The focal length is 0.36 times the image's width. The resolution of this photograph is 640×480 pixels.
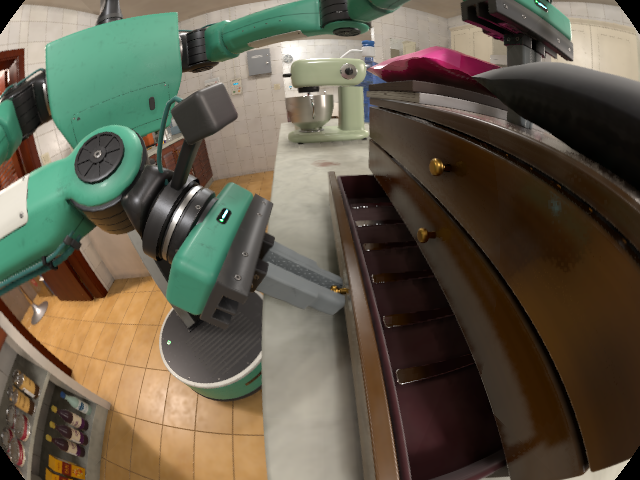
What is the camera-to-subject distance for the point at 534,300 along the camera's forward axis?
0.066m

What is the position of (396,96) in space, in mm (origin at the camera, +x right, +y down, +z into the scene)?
(83, -155, 205)

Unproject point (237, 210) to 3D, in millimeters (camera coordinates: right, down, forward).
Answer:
(-63, -22, 166)

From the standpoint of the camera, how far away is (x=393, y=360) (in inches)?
6.45

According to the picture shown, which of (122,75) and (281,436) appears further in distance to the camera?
(122,75)

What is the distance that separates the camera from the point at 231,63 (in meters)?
2.267

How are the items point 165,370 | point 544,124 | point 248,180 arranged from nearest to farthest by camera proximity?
point 544,124 < point 165,370 < point 248,180

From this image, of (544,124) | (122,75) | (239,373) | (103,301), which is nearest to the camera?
(544,124)

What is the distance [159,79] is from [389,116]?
0.493 m

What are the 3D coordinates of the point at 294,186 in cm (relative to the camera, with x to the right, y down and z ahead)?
(-5.6, -11.8, 49.3)

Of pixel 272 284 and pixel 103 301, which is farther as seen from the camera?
pixel 103 301

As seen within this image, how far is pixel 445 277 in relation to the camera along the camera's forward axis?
0.151m

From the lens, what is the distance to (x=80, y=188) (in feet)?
0.281

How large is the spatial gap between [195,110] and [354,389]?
21.5 cm

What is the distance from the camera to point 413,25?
6.971ft

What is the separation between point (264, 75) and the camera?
2459mm

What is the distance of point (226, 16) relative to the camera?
1.817 m

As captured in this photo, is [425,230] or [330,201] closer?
[425,230]

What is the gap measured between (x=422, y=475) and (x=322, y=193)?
1.483 ft

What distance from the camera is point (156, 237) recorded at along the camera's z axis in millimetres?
119

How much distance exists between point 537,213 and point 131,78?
2.042ft

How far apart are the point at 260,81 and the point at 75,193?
3266 mm

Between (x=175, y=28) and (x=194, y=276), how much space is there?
0.594 m
